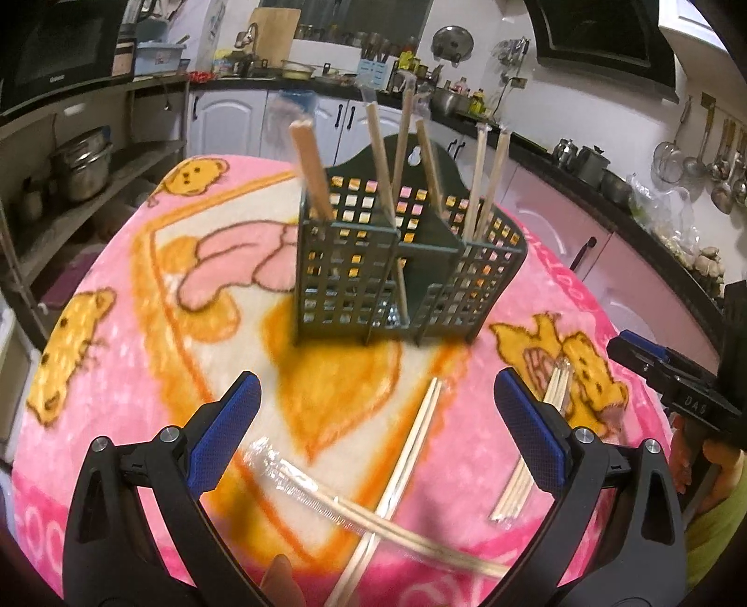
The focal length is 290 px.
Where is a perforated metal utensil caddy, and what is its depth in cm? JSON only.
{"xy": [346, 296], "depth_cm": 21.0}
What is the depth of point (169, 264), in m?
0.253
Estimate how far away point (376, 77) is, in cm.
149.7
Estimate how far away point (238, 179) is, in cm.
44.3
